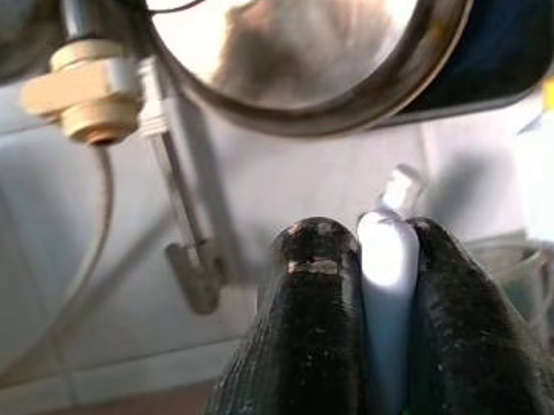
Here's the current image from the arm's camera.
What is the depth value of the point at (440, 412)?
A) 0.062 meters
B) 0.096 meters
A
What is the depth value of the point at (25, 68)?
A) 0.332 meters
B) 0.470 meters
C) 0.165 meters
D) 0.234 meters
B
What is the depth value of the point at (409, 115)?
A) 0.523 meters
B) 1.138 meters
A
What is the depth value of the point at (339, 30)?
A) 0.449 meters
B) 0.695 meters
A
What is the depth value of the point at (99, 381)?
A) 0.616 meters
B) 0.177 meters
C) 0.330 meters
A
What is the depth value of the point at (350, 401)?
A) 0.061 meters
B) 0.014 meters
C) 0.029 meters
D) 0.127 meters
A
